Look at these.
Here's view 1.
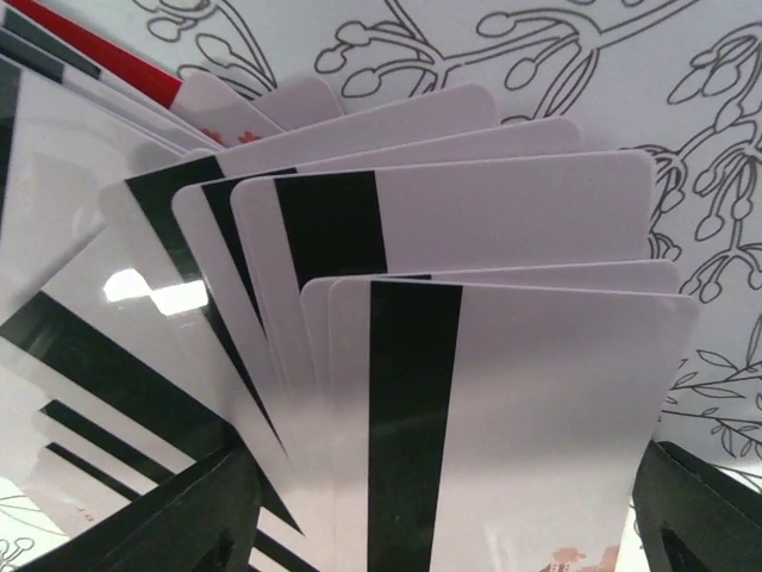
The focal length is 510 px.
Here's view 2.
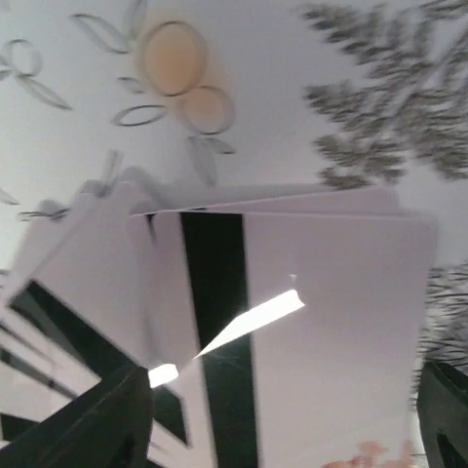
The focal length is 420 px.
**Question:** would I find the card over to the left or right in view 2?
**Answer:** right

